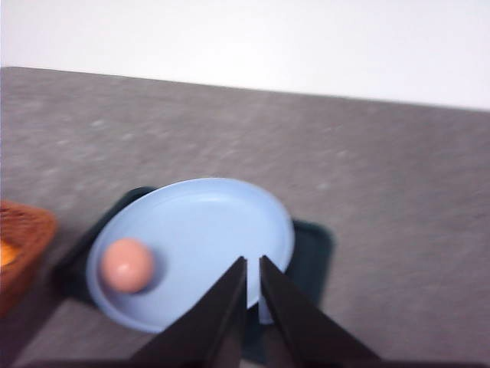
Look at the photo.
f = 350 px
Any idea how far the plate at 196,224 is from the wicker basket at 27,229? Reply in plain English. -> The actual distance between the plate at 196,224 and the wicker basket at 27,229 is close to 16.8 cm.
Let's figure out how wide the egg at 126,264 is. Reply in plain English. -> The egg at 126,264 is roughly 5.0 cm across.
